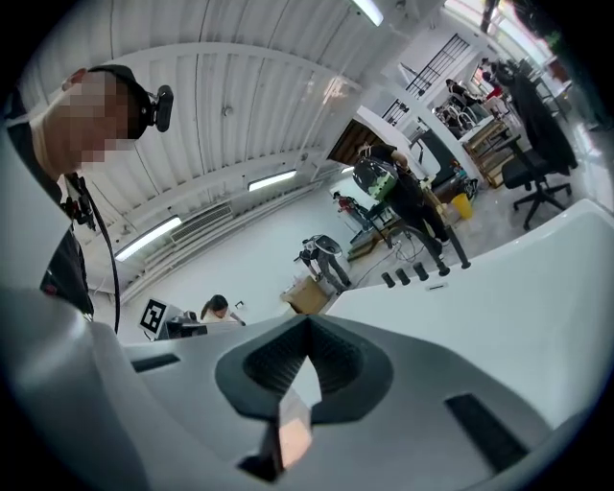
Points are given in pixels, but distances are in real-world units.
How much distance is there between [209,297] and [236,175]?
2.356 meters

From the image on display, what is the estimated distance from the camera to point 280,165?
9.340 ft

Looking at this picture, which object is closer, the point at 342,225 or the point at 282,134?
the point at 282,134

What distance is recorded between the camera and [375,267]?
95.45 inches

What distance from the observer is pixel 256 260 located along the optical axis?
317.3cm

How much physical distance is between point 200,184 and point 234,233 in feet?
5.172

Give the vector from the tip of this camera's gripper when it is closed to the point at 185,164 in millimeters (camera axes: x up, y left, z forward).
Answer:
(1028, 1493, 1266)

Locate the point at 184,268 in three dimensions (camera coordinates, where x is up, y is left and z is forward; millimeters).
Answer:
(-516, 2525, 2488)

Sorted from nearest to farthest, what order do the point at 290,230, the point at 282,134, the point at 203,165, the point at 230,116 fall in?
the point at 230,116 < the point at 203,165 < the point at 282,134 < the point at 290,230

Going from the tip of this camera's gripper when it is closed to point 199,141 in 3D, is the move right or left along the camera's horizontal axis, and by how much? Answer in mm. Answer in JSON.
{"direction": "left", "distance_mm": 1244}

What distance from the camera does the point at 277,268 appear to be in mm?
3294

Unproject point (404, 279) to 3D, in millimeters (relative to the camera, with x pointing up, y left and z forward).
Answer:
(-182, -486, 642)

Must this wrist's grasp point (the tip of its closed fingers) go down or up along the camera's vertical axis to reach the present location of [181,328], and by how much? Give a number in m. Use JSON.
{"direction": "down", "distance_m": 0.090}

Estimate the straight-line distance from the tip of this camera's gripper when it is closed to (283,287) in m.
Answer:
3.253

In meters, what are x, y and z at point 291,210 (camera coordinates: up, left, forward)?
(0.906, 0.437, 3.987)

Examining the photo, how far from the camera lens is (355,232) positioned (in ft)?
14.986

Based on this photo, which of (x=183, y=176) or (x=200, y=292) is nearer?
(x=183, y=176)

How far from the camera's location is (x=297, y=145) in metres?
2.644

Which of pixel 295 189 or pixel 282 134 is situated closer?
pixel 282 134

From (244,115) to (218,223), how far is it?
76.58 inches

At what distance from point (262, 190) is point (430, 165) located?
358.8 centimetres

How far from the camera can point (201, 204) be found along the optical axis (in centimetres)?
218.6

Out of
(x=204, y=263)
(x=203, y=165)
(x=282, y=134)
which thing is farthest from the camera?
(x=204, y=263)

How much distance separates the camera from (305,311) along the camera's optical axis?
231.5 cm

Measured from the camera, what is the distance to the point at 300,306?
2.320m

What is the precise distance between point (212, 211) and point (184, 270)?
4.654 ft

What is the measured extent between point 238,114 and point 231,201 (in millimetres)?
1732
